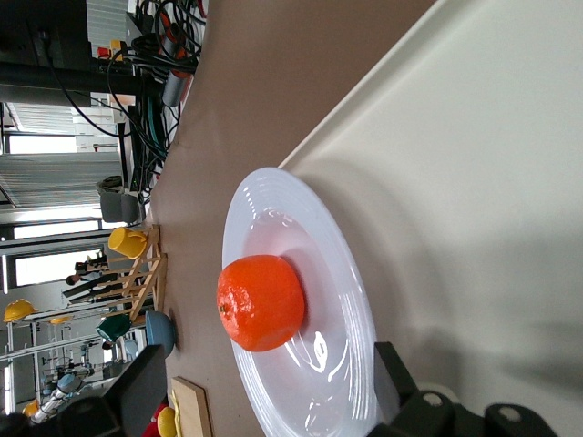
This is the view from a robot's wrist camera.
Query: To end up at the blue bowl located at (x=160, y=332), should the orange located at (x=260, y=295) be nudged left or right? Answer in JSON.
Result: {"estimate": "left"}
Query: Quick one: the orange located at (x=260, y=295) wider than 0.03 m? Answer in JSON.
Result: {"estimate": true}
Query: To get the blue bowl located at (x=160, y=332) over to the orange located at (x=260, y=295), would it have to move closer to the camera or farther from the camera? Answer in JSON.
Result: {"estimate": "closer"}
Query: To get to the wooden cutting board located at (x=195, y=419), must the plate located at (x=311, y=386) move right or left in the picture? Answer in JSON.
Result: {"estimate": "left"}
Query: Which is it in the photo: is the wooden cutting board located at (x=195, y=419) up or down from the orange located at (x=260, y=295)? Answer in JSON.
Result: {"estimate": "down"}
Query: Relative to the photo, should the orange located at (x=260, y=295) be pushed down or up so it arrives at the plate located at (x=311, y=386)? Answer in JSON.
Result: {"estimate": "down"}
